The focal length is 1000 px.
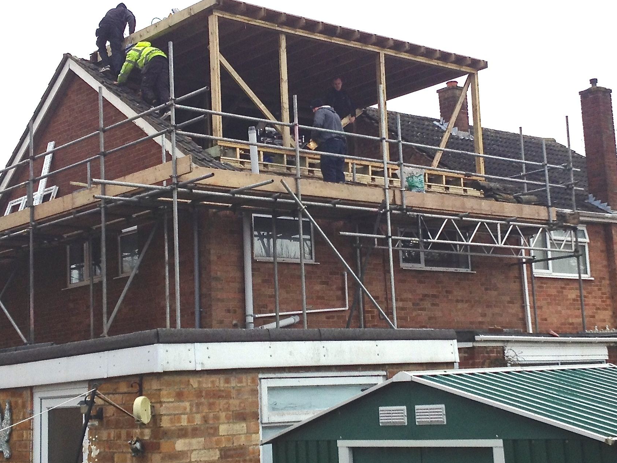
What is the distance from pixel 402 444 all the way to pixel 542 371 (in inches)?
108

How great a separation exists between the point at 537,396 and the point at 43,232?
876 centimetres

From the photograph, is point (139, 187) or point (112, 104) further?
point (112, 104)

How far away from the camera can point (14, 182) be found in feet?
62.1

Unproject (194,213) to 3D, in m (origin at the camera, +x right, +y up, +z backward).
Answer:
(-1.55, 0.24, -13.58)

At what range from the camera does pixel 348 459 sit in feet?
30.8

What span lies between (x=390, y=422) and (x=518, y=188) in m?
12.3

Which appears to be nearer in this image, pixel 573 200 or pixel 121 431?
pixel 121 431

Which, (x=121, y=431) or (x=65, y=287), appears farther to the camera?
(x=65, y=287)

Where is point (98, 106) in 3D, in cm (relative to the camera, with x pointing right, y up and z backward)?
(-340, 202, -1611)

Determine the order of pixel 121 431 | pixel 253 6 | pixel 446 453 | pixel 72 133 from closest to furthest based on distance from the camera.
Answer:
pixel 446 453 → pixel 121 431 → pixel 253 6 → pixel 72 133

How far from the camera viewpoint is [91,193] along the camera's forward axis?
44.5 feet

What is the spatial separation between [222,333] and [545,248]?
7.98 m

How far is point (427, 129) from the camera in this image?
22732mm

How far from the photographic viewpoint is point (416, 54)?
672 inches

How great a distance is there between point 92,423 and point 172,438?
1303mm

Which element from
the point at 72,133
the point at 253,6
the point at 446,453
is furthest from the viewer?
the point at 72,133

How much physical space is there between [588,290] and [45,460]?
11972 mm

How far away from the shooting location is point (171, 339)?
1067cm

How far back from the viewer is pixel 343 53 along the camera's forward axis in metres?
16.8

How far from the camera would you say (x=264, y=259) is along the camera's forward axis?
14.7m

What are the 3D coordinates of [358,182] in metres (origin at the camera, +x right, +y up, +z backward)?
(0.79, 0.78, -16.03)

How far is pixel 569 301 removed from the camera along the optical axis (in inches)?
770
